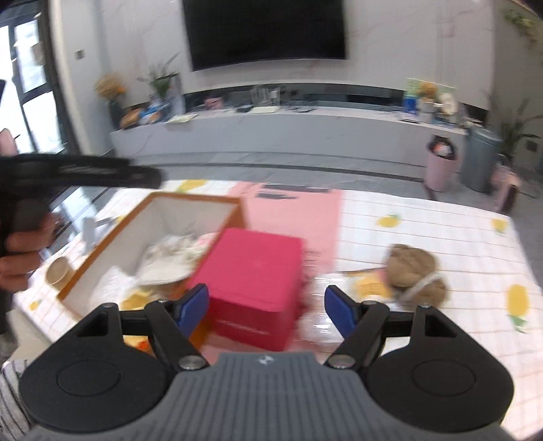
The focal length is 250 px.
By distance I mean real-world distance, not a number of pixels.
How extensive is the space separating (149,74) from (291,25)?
1.34 m

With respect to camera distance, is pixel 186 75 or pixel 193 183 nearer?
pixel 193 183

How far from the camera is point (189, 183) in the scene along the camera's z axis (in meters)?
0.73

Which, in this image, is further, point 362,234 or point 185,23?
point 185,23

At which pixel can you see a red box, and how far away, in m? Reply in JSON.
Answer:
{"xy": [255, 271], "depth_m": 0.303}

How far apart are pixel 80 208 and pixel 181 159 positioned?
93.3cm

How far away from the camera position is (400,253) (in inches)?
14.83

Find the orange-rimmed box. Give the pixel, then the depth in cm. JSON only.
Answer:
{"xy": [102, 244], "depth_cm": 37.5}

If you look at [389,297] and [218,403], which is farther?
[389,297]

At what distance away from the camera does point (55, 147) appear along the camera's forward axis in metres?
2.06

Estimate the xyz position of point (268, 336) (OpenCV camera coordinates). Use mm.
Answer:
(2, 137, 305)

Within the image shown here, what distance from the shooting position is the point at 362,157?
1630 millimetres

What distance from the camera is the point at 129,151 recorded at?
217.1cm

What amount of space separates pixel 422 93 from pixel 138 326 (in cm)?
195.6

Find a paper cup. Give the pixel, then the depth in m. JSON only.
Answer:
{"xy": [59, 271], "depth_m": 0.394}

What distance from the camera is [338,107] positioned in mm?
1663

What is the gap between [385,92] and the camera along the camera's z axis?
1.50 meters

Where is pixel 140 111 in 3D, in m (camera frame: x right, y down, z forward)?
(-1.179, -1.092, 1.980)

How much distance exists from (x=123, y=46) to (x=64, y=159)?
260.5 cm

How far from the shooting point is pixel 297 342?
0.34 m
